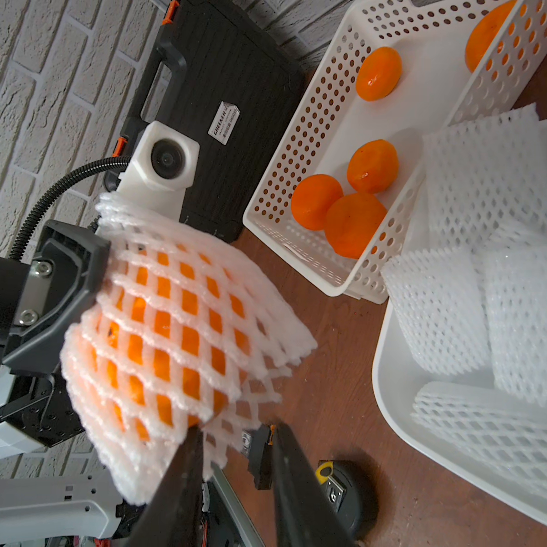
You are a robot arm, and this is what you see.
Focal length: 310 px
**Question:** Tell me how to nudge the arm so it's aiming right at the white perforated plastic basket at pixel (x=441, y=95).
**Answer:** Move the gripper 0.232 m right and 0.096 m up.

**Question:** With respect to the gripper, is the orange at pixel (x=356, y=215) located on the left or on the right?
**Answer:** Looks like right.

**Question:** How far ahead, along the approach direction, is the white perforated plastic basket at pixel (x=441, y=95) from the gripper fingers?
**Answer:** Close to 0.343 m.

